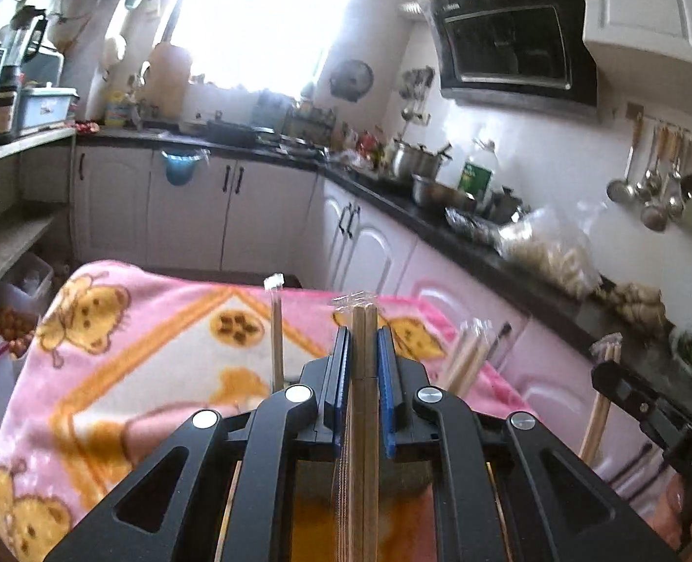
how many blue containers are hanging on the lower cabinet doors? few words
just one
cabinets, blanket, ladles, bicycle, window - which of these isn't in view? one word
bicycle
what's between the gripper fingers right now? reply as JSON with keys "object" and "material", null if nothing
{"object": "bundle of thin sticks", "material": "wood"}
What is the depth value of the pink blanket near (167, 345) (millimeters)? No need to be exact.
375 millimetres
